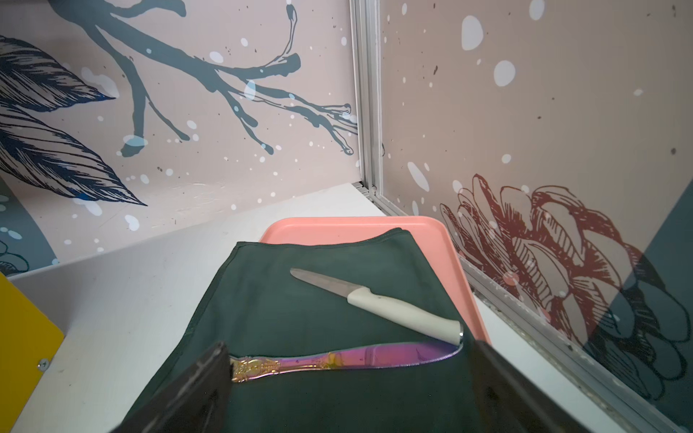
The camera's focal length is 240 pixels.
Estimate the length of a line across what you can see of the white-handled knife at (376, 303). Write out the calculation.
True span ~ 19.5 cm
Endpoints: (290, 271), (462, 335)
Span in pixels = sqrt((462 - 290)**2 + (335 - 271)**2) = 184 px
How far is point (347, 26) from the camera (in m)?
0.472
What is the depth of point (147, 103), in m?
0.400
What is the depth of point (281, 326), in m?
0.240
